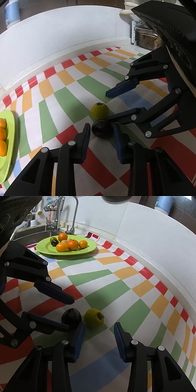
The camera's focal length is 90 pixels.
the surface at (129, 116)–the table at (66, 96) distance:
14.7 centimetres
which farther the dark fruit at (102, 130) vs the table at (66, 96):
the table
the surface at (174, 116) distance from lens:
6.5 centimetres
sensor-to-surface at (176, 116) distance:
6.4 centimetres
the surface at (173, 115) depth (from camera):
6.6 centimetres
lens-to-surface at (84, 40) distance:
34.6 centimetres
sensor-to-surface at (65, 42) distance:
30.4 centimetres
